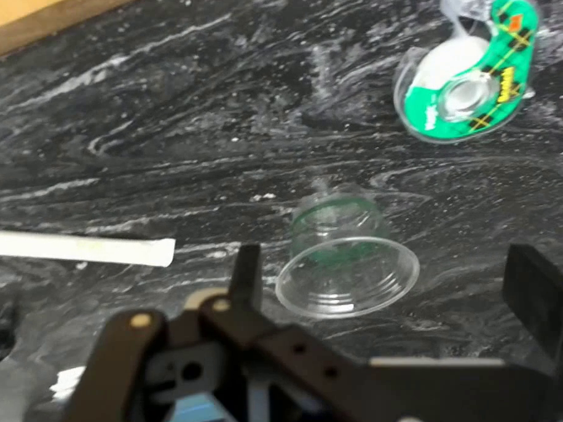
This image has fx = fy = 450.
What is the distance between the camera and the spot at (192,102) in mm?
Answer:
The spot at (192,102) sits 265 mm from the camera.
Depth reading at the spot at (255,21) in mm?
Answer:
The camera sees the spot at (255,21) at a depth of 230 mm.
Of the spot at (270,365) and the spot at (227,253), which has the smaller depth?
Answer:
Looking at the spot at (270,365) and the spot at (227,253), the camera sits closer to the spot at (270,365).
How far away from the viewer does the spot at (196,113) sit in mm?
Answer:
The distance from the camera to the spot at (196,113) is 272 mm.
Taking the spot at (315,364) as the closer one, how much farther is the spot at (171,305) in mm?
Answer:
The spot at (171,305) is more remote from the camera than the spot at (315,364) by 375 mm.
